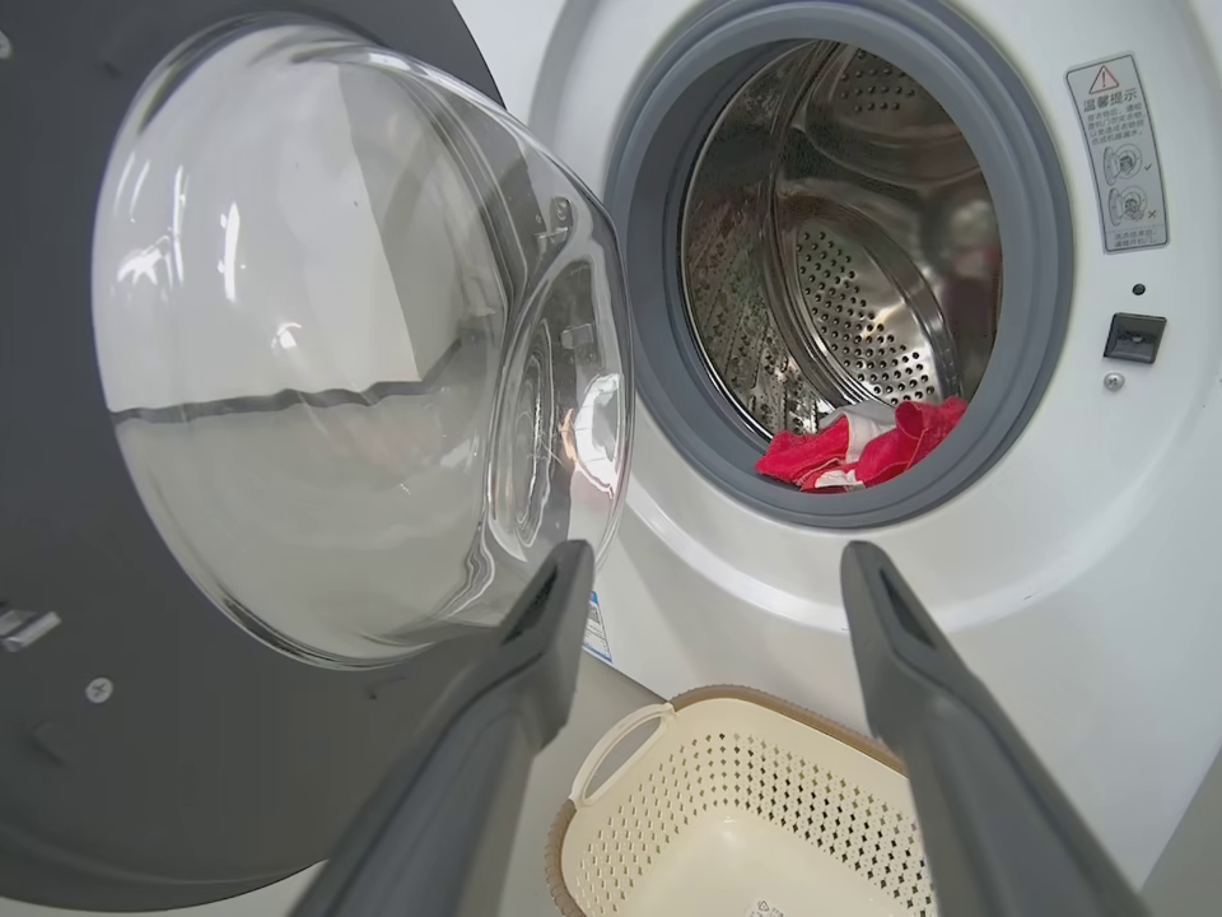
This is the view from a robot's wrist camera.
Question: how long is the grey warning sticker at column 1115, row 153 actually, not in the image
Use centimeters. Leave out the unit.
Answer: 8.3

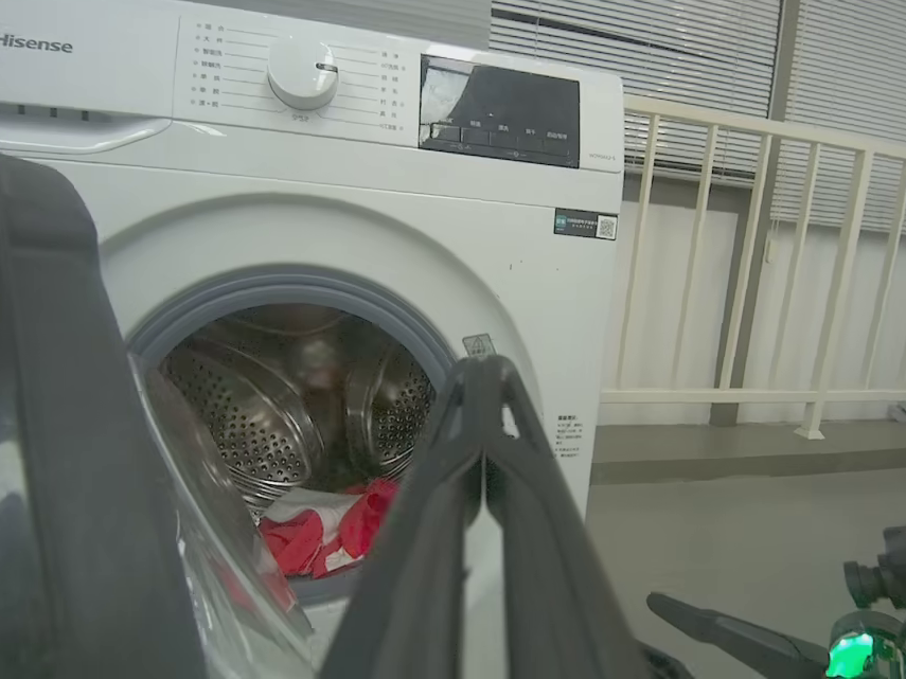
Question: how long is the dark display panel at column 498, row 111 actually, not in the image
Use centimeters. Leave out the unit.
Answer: 14.6

